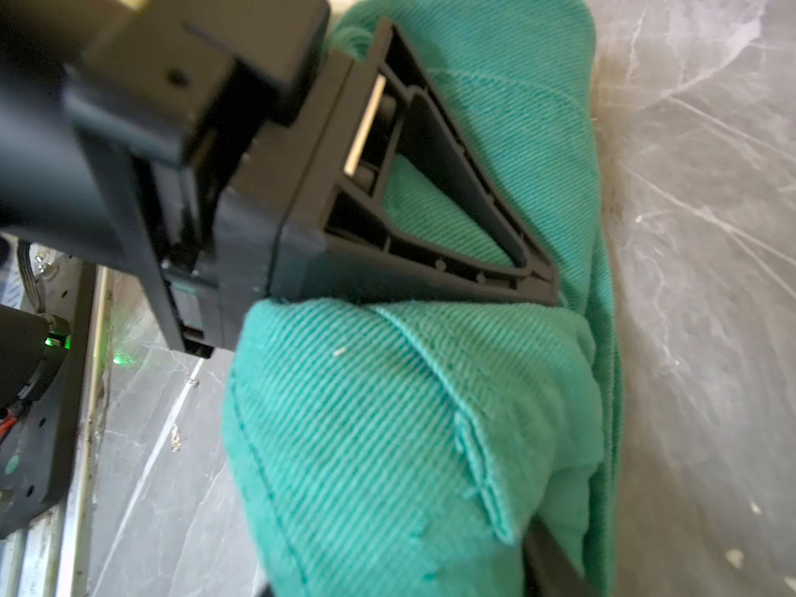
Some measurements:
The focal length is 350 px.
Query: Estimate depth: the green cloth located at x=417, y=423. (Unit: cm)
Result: 5.9 centimetres
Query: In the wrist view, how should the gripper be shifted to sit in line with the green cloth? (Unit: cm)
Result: Right 0.0 centimetres, then up 4.7 centimetres
